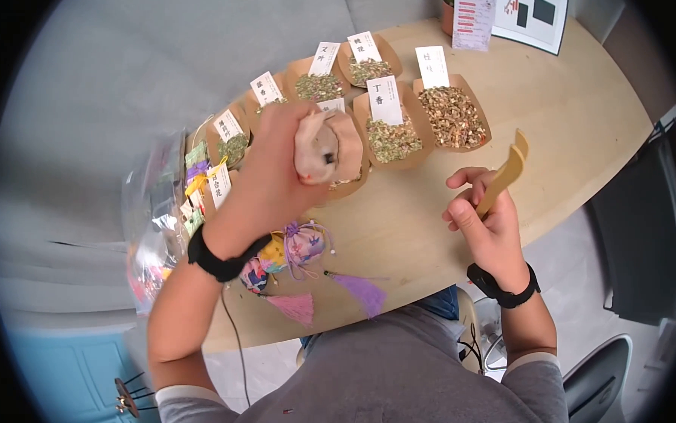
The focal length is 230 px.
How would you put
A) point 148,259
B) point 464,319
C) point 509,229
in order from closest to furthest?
point 509,229
point 148,259
point 464,319

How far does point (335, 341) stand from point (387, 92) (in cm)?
45.8

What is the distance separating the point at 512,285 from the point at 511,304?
0.035 meters

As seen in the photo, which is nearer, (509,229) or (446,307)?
(509,229)

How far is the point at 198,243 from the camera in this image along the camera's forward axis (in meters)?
0.187

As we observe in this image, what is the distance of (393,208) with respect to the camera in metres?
0.374

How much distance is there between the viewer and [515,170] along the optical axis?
0.411 feet

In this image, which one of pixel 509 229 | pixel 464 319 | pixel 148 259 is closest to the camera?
pixel 509 229

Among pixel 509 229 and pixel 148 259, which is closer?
pixel 509 229

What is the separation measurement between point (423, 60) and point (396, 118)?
0.453ft

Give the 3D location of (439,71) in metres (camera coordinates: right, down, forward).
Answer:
(0.196, -0.275, 0.361)

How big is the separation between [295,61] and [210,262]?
499 mm

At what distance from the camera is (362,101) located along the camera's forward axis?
40.6cm

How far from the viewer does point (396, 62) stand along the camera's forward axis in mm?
420

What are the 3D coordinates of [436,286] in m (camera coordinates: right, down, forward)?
(0.160, 0.120, 0.339)

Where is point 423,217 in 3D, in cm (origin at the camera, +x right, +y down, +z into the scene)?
(13.8, 0.8, 35.8)

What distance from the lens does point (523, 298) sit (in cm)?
20.2

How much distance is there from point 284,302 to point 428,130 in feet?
1.301

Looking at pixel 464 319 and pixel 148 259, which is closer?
pixel 148 259

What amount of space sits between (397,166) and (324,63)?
1.010ft

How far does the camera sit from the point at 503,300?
221mm

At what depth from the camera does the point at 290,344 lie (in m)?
1.068

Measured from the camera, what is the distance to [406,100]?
15.05 inches
